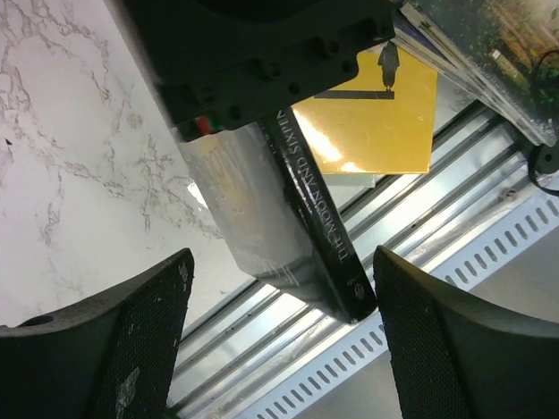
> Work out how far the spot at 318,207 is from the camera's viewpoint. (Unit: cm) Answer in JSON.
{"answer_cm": 12}
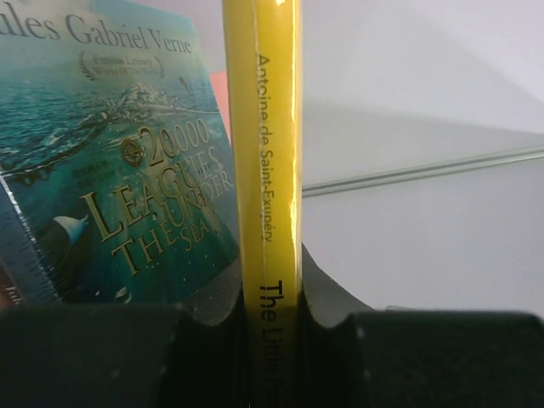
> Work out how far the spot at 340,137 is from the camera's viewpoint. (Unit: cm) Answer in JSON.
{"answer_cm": 75}
